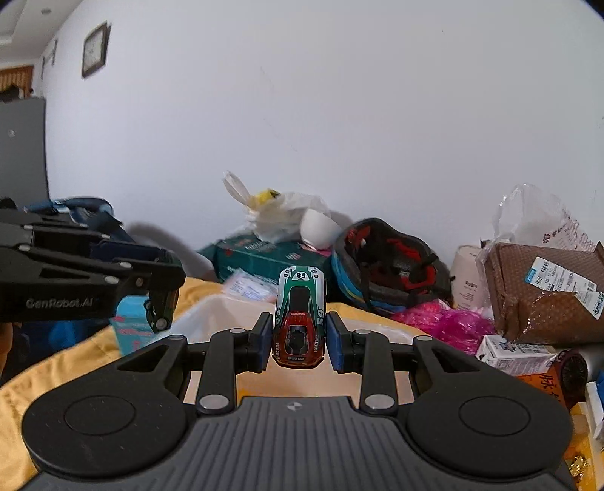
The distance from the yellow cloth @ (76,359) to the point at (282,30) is 0.725 m.
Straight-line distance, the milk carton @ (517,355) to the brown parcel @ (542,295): 0.080 m.
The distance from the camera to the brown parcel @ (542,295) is 0.246 m.
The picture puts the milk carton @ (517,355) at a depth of 0.240 m.
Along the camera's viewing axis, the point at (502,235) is 0.386 m out.
